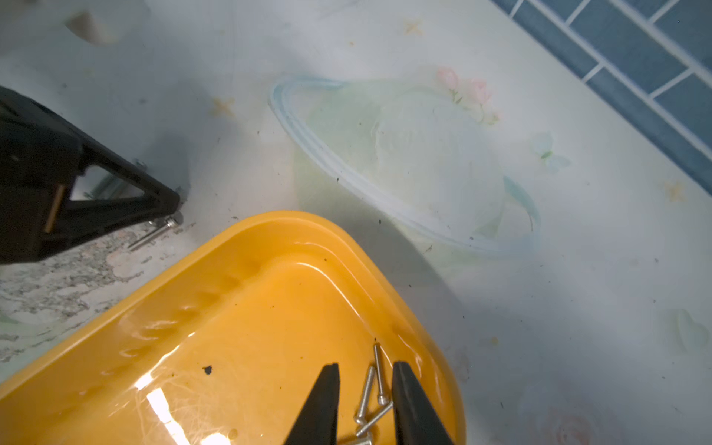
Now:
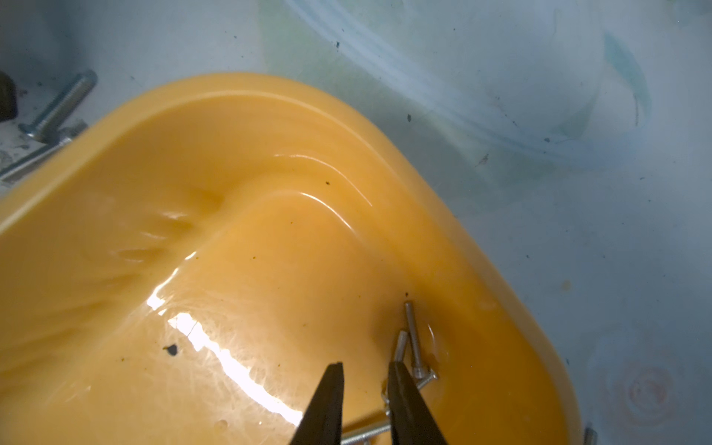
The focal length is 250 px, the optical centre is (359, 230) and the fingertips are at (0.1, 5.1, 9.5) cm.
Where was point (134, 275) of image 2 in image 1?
[196, 313]
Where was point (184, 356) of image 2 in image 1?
[215, 375]
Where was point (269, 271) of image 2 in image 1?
[279, 317]
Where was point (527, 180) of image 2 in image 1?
[459, 264]
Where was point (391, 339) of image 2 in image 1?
[361, 374]
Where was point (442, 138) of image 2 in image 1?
[401, 234]
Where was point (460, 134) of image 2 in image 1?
[413, 232]
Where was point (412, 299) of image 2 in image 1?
[379, 343]
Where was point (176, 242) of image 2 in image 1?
[227, 293]
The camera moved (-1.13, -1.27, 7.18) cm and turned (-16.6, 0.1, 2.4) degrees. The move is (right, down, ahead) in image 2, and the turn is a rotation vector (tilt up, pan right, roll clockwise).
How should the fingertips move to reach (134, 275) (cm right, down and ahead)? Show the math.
In image 1: (196, 313)
Lens distortion: small
Corrected for the turn = (196, 313) rotated by (16.6, -0.1, -2.4) degrees = (206, 244)
Shift in x = 206 - 134 = 72 px
Pixels from centre = 206 - 359 = -153 px
Depth = (focal length * move right - pixels from centre * move ahead) / shift = (250 * (-1.13) - (-153) * 7.18) / 72 = (-282.5 - (-1098.54)) / 72 = 816.04 / 72 = 11.3 cm
Right of the camera ≈ -10.2 cm
Down from the camera ≈ 1.9 cm
From the fingertips = (right, down, depth) - fingertips = (-10.2, 1.9, 11.3) - (0.1, 5.1, 9.5) = (-10.3, -3.2, 1.8) cm
Would closing now pinch that exact spot? no
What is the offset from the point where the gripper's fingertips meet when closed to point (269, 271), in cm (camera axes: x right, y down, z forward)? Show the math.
In image 1: (279, 317)
Lens distortion: small, but non-square pixels can throw off triangulation
Depth by eye ≈ 12.3 cm
Right of the camera = (x - centre x) * depth / focal length = (269 - 359) * 12.3 / 250 = -4.4 cm
Down from the camera = (y - centre y) * depth / focal length = (271 - 230) * 12.3 / 250 = 2.0 cm
From the fingertips = (right, down, depth) - fingertips = (-4.4, 2.0, 12.3) - (0.1, 5.1, 9.5) = (-4.5, -3.1, 2.8) cm
Would closing now pinch that exact spot? no
